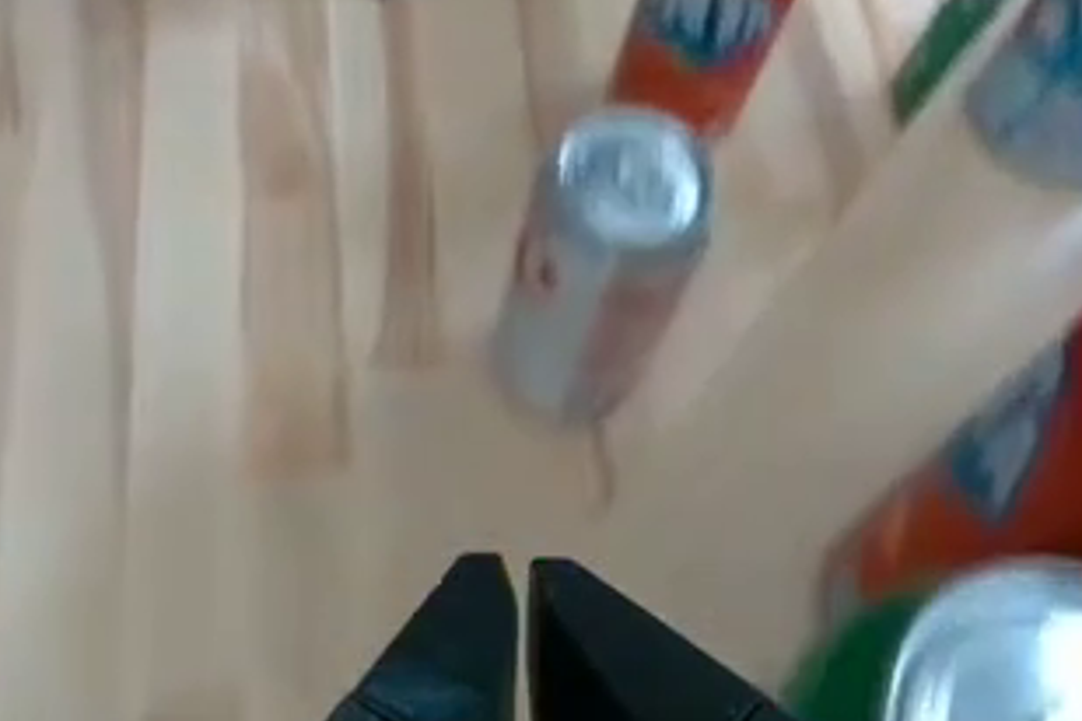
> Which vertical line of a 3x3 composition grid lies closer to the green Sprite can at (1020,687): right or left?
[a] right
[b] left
[a] right
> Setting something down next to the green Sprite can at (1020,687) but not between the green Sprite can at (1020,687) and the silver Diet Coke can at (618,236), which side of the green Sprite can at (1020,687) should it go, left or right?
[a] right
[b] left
[a] right
